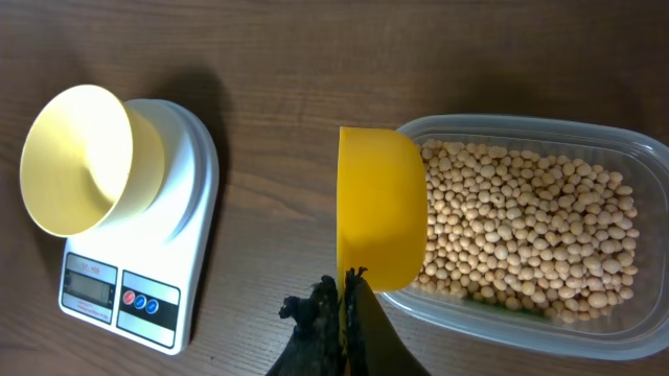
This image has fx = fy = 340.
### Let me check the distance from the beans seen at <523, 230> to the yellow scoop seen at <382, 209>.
124 mm

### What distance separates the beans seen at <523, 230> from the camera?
191 mm

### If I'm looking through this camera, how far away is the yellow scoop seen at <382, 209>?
111 mm

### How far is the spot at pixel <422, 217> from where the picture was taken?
115 mm

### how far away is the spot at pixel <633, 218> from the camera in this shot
186 mm

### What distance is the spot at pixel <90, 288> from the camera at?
323 mm

